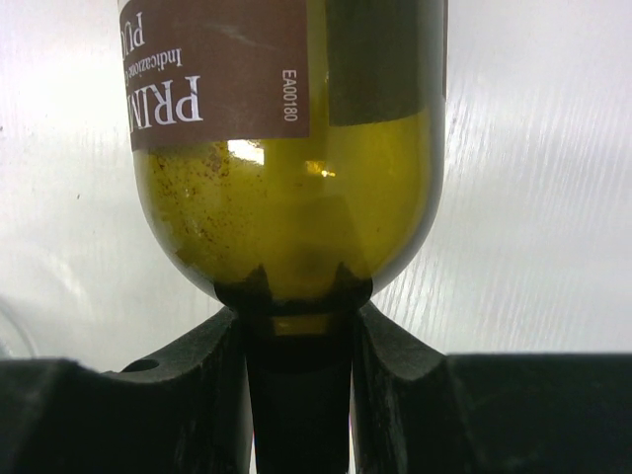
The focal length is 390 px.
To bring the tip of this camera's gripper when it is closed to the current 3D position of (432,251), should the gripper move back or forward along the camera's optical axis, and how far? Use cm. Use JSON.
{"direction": "forward", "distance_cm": 3.3}

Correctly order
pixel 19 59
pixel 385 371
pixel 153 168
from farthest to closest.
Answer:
pixel 19 59 > pixel 153 168 > pixel 385 371

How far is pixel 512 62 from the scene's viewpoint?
162 mm

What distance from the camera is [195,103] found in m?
0.08

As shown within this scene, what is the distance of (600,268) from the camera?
7.19 inches

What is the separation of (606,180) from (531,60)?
2.53 inches

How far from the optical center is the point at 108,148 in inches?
6.82

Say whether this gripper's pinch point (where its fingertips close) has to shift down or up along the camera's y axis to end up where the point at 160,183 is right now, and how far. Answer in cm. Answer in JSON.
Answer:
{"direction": "up", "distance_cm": 3.2}

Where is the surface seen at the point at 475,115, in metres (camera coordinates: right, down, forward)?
(0.068, -0.054, 0.167)

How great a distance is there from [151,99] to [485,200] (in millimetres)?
147

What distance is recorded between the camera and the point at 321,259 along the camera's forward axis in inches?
3.36

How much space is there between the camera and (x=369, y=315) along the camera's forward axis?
10.6 centimetres

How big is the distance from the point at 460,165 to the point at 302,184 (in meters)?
0.12

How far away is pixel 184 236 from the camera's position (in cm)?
8.8

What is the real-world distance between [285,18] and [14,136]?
0.545 feet

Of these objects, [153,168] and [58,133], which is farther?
[58,133]

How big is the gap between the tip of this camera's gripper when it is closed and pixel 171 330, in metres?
0.09

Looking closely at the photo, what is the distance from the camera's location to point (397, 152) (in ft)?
0.27

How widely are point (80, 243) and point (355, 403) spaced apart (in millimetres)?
152

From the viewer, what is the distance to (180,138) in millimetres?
79

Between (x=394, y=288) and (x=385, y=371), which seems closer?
(x=385, y=371)

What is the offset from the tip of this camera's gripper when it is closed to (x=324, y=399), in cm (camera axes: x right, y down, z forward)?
(0.8, 2.4, -4.4)

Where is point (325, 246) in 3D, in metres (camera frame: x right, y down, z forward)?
(0.001, 0.002, 0.084)

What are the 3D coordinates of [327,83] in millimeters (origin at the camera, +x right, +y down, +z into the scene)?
(2, -30, 75)

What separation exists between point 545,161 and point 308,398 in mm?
146

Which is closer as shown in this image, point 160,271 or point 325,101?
point 325,101

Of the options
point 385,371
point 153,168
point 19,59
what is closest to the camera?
point 385,371
